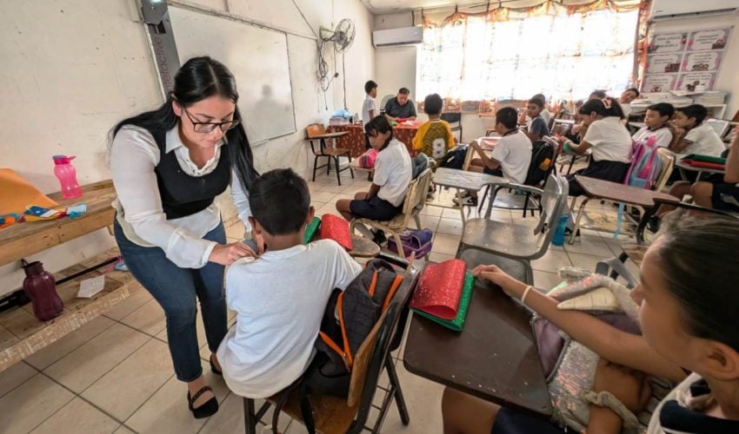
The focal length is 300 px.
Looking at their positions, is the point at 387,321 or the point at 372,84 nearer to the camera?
the point at 387,321

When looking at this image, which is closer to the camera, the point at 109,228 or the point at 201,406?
the point at 201,406

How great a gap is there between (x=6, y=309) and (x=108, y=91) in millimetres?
1474

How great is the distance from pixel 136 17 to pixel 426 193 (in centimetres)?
258

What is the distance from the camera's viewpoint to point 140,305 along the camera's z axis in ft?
6.70

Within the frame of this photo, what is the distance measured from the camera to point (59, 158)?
1.75 metres

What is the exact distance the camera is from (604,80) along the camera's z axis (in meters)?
5.66

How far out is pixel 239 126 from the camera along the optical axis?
1.17 meters

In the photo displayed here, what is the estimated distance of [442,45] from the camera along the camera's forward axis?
6.45m

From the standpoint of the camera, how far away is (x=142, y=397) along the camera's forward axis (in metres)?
1.41

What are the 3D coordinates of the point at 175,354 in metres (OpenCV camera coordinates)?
(-0.78, 0.55, 1.19)

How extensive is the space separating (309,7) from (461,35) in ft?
11.5

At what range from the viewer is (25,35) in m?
1.68

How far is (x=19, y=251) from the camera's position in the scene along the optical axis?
4.42 ft

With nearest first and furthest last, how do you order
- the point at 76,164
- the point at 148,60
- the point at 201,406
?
the point at 201,406 → the point at 76,164 → the point at 148,60

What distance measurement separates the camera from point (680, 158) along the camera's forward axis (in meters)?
2.79

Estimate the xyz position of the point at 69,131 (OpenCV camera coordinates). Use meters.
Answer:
(-1.93, -0.55, 1.92)

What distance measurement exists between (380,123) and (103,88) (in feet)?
6.37

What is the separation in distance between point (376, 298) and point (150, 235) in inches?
28.8

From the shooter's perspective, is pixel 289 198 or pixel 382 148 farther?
pixel 382 148

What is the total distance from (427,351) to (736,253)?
1.89ft

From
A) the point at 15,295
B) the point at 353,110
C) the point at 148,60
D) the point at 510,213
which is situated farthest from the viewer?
the point at 353,110

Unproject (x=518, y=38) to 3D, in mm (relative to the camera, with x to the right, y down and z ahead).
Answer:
(2985, -3577, 5977)
